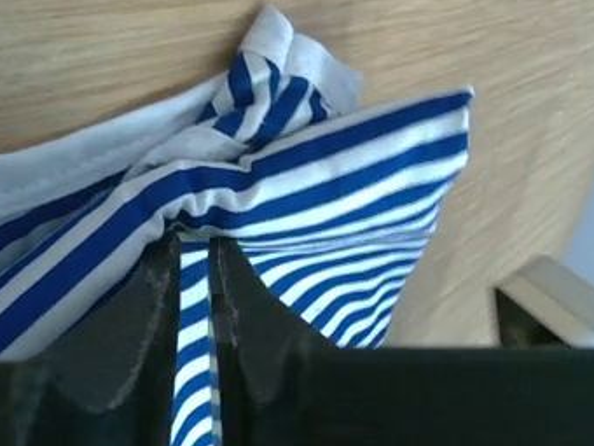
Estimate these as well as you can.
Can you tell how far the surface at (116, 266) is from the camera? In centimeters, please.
~12.6 centimeters
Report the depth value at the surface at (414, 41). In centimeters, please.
~22.0 centimeters
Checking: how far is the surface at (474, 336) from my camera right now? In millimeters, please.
~476 millimeters
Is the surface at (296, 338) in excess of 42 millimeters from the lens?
yes
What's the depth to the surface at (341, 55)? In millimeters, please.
~189 millimeters
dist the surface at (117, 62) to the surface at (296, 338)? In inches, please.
~2.7 inches
